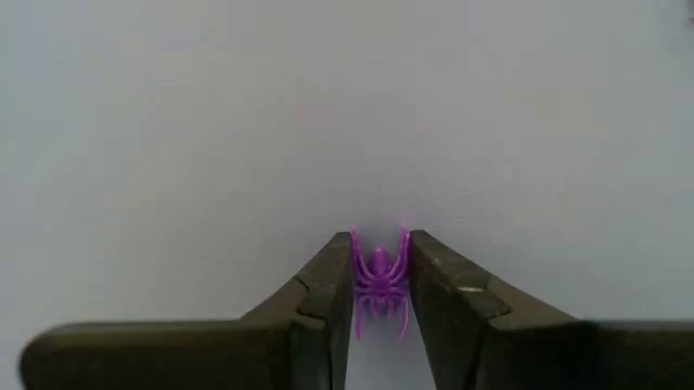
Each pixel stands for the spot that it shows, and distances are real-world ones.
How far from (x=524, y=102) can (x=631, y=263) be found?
0.165 feet

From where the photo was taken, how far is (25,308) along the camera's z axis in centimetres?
10.6

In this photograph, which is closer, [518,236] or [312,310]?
[312,310]

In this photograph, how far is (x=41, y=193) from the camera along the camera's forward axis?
0.11 metres

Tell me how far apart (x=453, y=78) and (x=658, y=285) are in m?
0.07

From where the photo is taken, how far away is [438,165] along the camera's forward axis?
0.314 feet

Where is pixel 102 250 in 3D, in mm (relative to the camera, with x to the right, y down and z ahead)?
(-73, 17, 104)

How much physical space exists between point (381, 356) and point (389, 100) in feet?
0.23

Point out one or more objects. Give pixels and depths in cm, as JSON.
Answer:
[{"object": "grey table", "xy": [324, 108], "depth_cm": 9.9}, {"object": "purple spider", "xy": [377, 278], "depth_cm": 9.3}]

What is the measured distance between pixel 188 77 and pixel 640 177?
0.419 ft

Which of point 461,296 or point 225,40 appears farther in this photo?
point 225,40

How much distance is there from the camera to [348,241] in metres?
0.10

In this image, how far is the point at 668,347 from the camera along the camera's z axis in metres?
0.03

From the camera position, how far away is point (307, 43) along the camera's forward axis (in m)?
0.10

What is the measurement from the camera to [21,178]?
108mm

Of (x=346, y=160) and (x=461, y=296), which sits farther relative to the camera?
(x=346, y=160)

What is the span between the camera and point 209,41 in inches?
4.07

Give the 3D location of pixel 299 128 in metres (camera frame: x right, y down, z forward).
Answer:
(-0.013, -0.019, 0.100)
